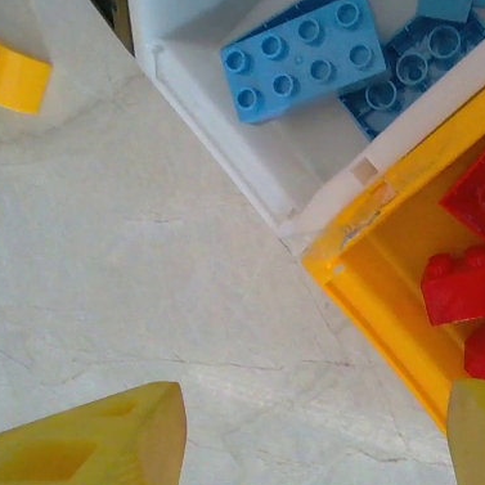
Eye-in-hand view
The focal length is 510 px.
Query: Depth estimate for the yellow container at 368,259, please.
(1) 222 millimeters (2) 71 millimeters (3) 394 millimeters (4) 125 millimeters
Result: (1)
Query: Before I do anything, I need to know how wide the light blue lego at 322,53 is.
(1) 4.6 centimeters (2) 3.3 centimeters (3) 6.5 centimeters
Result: (2)
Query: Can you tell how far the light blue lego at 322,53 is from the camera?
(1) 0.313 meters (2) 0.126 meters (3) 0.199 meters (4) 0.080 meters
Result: (3)
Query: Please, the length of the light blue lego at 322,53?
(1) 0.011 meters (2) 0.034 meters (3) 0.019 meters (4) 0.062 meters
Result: (4)
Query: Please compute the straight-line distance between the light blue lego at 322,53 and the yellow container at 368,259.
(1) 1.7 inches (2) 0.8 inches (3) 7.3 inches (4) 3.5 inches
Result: (4)
